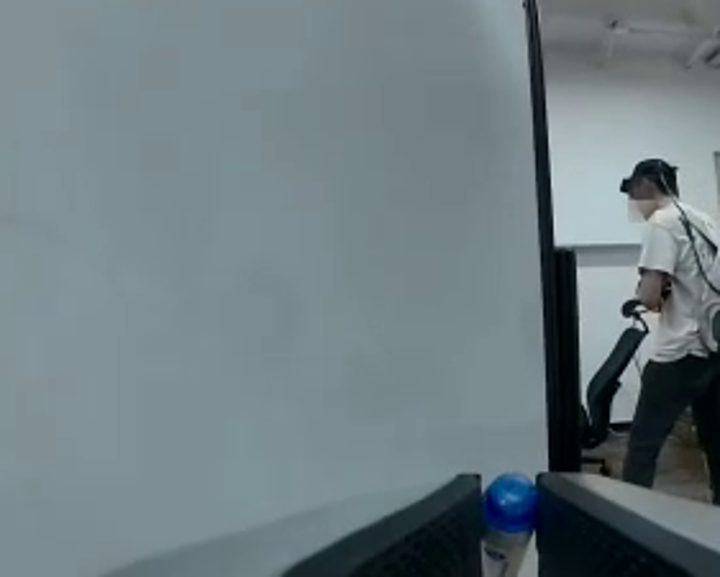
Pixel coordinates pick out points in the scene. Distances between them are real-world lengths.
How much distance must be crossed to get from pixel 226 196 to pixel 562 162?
2.885 meters

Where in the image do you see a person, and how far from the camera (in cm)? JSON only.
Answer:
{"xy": [675, 319], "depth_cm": 112.2}

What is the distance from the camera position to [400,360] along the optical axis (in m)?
0.216

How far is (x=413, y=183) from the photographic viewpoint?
0.224 metres

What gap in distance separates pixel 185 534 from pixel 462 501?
0.126 m

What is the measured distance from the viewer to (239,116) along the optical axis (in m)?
0.171

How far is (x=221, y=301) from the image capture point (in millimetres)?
168

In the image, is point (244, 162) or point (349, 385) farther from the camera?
point (349, 385)

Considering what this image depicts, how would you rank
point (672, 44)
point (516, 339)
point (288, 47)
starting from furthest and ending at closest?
point (672, 44)
point (516, 339)
point (288, 47)

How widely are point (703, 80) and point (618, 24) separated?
0.929 metres

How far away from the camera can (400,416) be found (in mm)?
214

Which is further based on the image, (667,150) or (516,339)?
(667,150)

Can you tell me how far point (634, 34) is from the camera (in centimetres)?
202.6

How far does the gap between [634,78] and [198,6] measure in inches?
131.22

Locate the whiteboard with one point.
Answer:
[73,280]

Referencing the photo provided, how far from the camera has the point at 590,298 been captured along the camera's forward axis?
2.417 m

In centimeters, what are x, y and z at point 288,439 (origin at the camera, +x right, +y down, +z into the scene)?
(-3.5, 6.8, 17.9)

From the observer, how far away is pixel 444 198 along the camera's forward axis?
238 mm

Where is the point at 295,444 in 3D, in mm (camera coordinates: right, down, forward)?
(-32, 72, 181)
